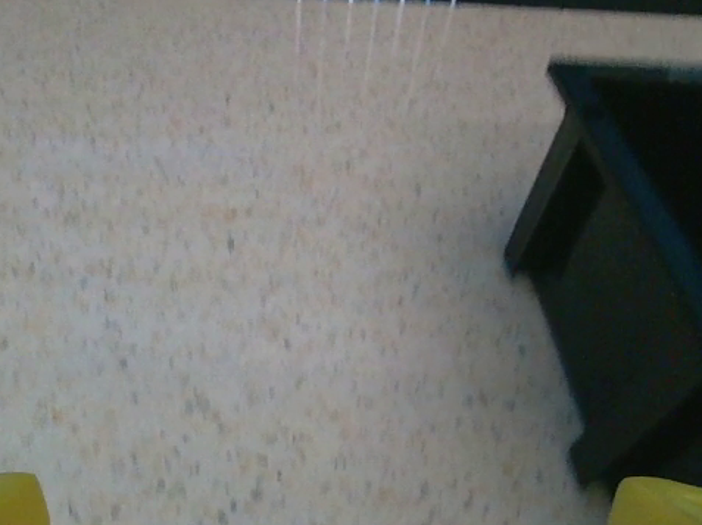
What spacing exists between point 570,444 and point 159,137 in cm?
23.5

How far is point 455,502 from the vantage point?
0.180 metres

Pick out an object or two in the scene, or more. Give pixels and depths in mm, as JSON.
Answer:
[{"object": "black rectangular plastic bin", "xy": [642, 327], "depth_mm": 167}]

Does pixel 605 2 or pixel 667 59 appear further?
pixel 605 2

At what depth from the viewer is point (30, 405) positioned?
0.187 metres

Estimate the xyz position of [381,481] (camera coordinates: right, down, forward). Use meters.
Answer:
(0.010, 0.071, 0.182)

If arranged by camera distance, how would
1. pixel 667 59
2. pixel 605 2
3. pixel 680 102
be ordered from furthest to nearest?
pixel 605 2 → pixel 667 59 → pixel 680 102

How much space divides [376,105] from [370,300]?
142mm

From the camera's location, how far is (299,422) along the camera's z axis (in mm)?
193

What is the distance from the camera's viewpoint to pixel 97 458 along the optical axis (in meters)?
0.177

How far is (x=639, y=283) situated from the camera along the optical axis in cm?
16.9

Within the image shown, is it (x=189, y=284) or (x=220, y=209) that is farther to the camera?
(x=220, y=209)

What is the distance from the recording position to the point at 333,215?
0.869 feet

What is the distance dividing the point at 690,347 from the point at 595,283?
58 millimetres

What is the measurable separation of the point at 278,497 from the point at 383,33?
313 mm

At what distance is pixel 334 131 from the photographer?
30.8 centimetres

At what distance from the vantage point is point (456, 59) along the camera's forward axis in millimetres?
373

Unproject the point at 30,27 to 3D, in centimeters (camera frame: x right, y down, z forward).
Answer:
(-20.3, -14.9, 35.7)
